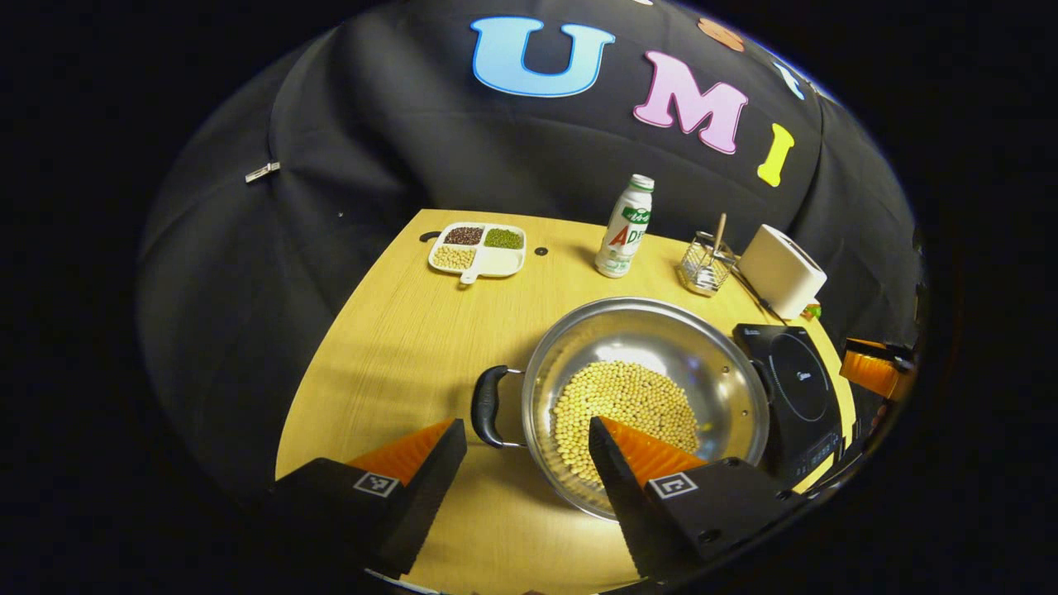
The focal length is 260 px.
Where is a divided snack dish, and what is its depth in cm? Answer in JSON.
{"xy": [498, 261], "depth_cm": 42.3}
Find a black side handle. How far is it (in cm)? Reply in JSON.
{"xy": [486, 389], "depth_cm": 19.5}
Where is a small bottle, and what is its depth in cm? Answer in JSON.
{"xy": [630, 217], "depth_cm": 37.2}
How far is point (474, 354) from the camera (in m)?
0.302
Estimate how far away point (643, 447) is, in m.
0.101
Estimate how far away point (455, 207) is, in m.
0.601
